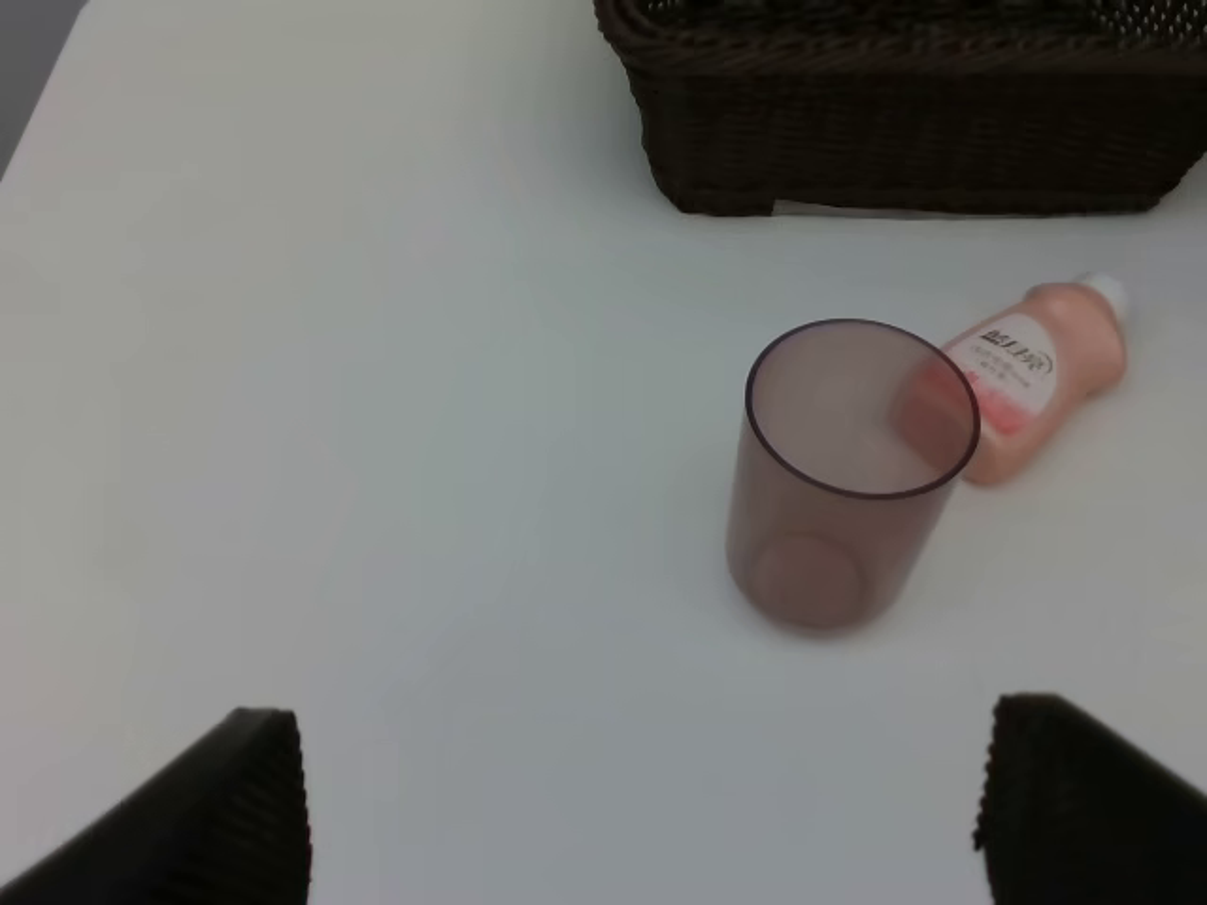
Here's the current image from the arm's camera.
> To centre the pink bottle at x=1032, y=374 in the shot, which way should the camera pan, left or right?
Right
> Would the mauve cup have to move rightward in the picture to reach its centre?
No
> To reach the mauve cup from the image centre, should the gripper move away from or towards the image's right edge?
Towards
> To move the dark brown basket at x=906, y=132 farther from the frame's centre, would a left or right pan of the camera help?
Left
